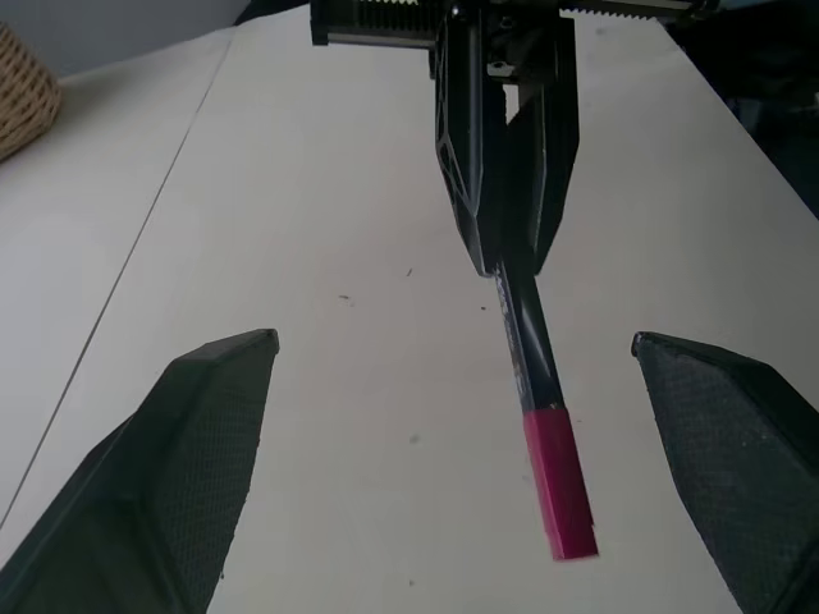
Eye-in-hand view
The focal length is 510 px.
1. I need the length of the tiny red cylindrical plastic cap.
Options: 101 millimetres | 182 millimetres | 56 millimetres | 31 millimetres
31 millimetres
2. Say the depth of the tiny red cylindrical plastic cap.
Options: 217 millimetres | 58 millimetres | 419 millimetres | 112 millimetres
112 millimetres
